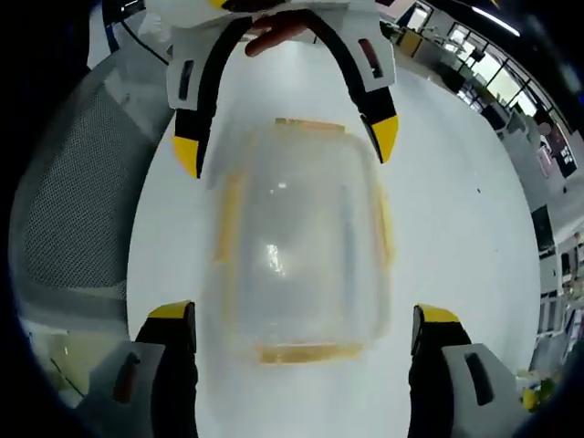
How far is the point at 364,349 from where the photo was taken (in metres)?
0.162

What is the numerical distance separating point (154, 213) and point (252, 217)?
0.397 ft

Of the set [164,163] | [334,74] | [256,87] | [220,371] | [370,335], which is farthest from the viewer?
[334,74]

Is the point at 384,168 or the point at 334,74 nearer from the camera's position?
the point at 384,168

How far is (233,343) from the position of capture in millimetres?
150

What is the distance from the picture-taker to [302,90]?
276 mm

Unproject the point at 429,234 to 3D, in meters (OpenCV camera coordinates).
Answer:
(0.175, 0.016, 0.217)

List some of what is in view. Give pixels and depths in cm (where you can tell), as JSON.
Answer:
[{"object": "grey mesh chair", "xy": [73, 210]}, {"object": "round white table", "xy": [447, 228], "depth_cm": 22.6}, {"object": "clear plastic food container", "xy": [301, 246]}]

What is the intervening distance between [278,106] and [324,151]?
109mm

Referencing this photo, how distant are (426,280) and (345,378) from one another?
0.491 ft

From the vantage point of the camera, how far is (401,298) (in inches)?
7.27

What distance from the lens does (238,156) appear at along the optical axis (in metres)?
0.216

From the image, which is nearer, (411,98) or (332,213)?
(332,213)

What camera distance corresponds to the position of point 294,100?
0.862 ft

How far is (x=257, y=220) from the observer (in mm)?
193

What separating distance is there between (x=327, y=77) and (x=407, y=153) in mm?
223

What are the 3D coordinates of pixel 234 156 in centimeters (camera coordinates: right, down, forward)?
(-7.8, -8.0, 21.5)

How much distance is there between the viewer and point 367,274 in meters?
0.189
